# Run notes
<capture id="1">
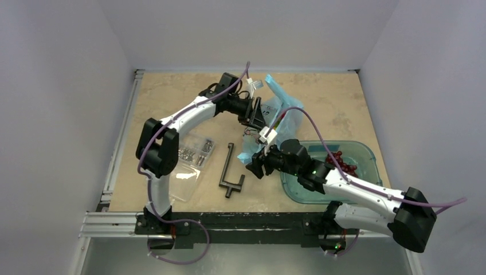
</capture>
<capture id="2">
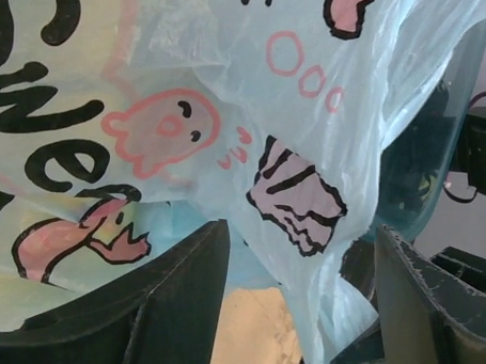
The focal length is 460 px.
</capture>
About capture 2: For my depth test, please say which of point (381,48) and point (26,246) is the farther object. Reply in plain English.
Point (26,246) is more distant.
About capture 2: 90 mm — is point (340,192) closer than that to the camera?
No.
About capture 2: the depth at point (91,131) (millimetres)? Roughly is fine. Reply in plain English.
146 mm, roughly.
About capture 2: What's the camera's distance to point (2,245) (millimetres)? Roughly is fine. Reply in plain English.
186 mm from the camera.
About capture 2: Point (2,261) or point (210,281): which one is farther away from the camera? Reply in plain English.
Farther: point (2,261)
